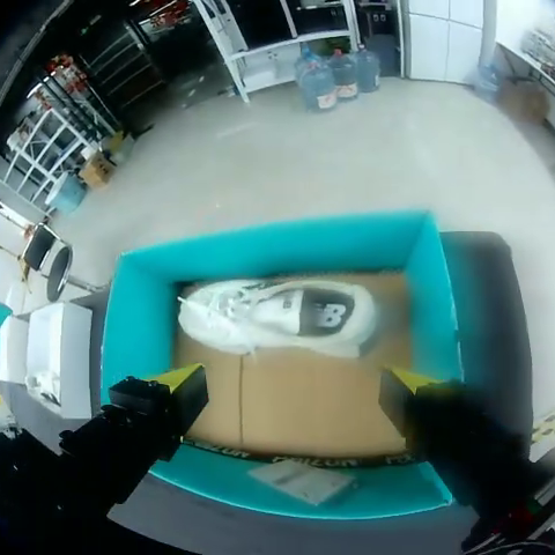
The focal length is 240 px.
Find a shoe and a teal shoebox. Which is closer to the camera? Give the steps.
Shoe: pixel (238, 317), depth ~ 28.1 cm
Teal shoebox: pixel (400, 239), depth ~ 25.3 cm
Depths: 25.3 < 28.1
Answer: teal shoebox
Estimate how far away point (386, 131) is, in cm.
142.5
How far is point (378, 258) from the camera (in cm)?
30.0
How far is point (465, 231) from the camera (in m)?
0.341
